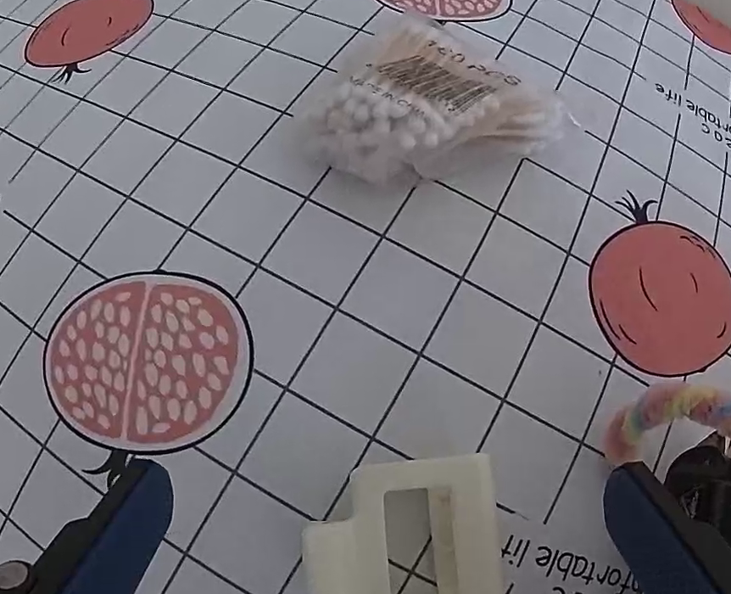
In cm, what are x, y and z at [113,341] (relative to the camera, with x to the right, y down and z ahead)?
(-8.1, 1.4, 15.3)

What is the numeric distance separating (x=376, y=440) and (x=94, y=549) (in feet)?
0.293

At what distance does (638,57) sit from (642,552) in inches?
9.06

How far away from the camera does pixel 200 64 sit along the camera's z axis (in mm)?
197

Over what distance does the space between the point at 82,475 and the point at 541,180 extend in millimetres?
186

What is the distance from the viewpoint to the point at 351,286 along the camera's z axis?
0.163 m

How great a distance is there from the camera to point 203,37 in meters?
0.203

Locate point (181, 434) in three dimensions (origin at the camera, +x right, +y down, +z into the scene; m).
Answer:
(-0.054, 0.040, 0.144)

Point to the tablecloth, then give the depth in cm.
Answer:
(216, 209), 17.1 cm

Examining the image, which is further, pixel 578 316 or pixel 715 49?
pixel 715 49

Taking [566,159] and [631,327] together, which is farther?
[566,159]

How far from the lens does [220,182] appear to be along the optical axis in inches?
6.89

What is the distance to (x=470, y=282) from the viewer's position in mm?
165

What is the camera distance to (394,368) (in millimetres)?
154

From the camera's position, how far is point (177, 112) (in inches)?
7.35

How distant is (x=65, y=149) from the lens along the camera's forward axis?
180 millimetres

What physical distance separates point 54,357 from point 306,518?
97 mm

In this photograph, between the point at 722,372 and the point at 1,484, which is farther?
the point at 722,372
